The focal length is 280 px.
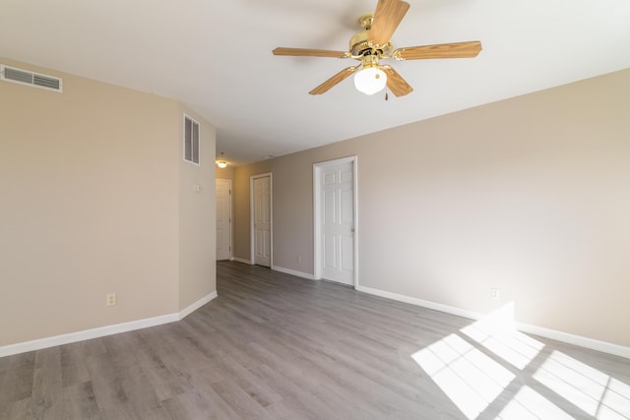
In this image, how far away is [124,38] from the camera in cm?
200

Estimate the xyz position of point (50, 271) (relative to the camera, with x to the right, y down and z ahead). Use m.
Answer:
(-2.43, 0.57, 2.53)

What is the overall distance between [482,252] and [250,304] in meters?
3.01

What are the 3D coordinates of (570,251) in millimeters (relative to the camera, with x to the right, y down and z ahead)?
(2464, 399, 2656)

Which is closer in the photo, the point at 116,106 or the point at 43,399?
the point at 43,399

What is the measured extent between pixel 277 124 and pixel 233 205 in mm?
3962

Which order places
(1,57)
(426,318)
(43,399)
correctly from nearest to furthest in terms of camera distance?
(43,399) < (1,57) < (426,318)

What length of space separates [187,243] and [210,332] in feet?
3.59

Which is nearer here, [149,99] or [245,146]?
[149,99]

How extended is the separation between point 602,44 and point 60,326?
16.8ft

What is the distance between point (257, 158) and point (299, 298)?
11.2 ft

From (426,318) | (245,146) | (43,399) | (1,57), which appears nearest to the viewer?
(43,399)

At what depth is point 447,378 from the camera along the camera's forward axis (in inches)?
81.7

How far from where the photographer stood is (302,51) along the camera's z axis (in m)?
1.68

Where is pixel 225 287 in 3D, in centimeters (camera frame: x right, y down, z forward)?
(-150, 131, 462)

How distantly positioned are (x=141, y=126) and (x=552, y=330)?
4.72 m

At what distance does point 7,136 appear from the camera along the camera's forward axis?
2363 millimetres

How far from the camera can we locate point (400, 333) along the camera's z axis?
286 cm

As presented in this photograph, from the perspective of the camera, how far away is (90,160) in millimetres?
2707

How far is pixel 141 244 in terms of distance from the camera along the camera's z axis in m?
2.96

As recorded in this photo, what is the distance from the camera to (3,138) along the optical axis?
2346 millimetres

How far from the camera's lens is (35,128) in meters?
2.47
